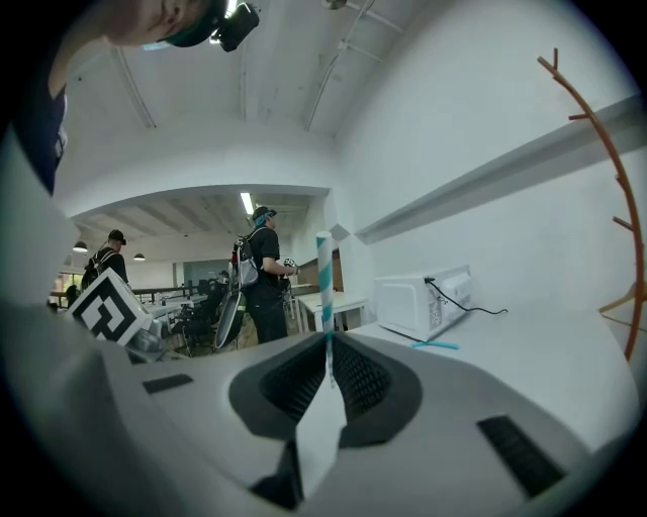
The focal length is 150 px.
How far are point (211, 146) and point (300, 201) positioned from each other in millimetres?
2476

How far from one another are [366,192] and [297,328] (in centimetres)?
264.7

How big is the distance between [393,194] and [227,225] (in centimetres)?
572.8

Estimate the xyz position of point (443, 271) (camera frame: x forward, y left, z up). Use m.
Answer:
(0.508, -0.452, -0.052)

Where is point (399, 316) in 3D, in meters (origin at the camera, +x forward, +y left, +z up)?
(0.562, -0.296, -0.239)

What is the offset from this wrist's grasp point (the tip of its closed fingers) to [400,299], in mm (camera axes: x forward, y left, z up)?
(449, -298, -111)

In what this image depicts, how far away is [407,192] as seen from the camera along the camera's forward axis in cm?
98.7

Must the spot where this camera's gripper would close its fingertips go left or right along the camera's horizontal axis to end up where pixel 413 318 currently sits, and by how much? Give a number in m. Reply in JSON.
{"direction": "right", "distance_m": 0.327}

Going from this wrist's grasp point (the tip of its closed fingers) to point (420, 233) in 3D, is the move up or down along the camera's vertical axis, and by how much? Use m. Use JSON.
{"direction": "up", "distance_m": 0.241}

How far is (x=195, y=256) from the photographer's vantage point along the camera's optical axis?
4.520 meters

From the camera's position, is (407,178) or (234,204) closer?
(407,178)

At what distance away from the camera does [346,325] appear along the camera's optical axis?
6.983 ft

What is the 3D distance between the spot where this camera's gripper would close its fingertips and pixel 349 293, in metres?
1.889

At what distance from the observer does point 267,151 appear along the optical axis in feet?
5.308

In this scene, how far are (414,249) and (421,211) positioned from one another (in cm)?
30.9

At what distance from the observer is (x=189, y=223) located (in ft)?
13.296

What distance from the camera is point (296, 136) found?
177.6 cm

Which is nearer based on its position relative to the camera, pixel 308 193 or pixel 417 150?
pixel 417 150

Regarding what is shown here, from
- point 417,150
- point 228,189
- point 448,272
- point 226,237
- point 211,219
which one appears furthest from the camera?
point 226,237

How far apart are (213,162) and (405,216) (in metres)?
2.175

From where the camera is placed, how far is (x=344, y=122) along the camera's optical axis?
1.682 metres

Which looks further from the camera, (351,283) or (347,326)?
(347,326)

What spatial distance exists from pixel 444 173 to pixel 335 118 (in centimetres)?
183.0

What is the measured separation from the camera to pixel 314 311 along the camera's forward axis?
1.278m

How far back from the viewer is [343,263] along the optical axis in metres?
2.054

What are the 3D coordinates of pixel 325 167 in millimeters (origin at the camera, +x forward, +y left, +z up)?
(1862, 26, 1217)

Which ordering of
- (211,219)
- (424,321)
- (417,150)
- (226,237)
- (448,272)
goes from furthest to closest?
(226,237)
(211,219)
(417,150)
(448,272)
(424,321)
